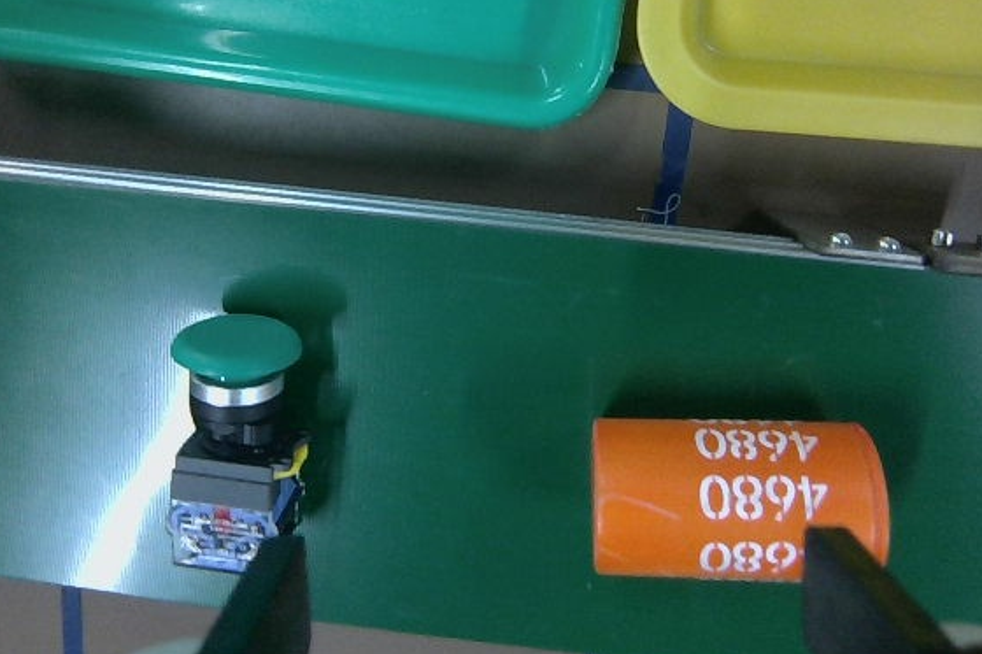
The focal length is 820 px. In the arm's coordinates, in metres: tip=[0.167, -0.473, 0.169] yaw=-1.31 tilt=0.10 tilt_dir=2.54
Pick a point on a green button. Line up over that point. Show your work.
Green button: at (234, 351)
Where the gripper would land: (550, 379)
Error right in the picture ≈ -0.094 m
Error up in the picture ≈ 0.017 m
Picture right, in the arm's axes = (cos(yaw), sin(yaw)) = (cos(-1.31), sin(-1.31)) = (0.258, -0.966)
Picture up, in the arm's axes = (-sin(yaw), cos(yaw)) = (0.966, 0.258)
Move = error right * picture right + error up * picture up = -0.094 * (0.258, -0.966) + 0.017 * (0.966, 0.258) = (-0.008, 0.095) m
New position = tip + move = (0.167, -0.473) + (-0.008, 0.095) = (0.159, -0.378) m
Distance to move = sqrt((-0.008)^2 + 0.095^2) = 0.095 m
Lined up to begin with (within 0.02 m)? 0.095 >= 0.02, so no
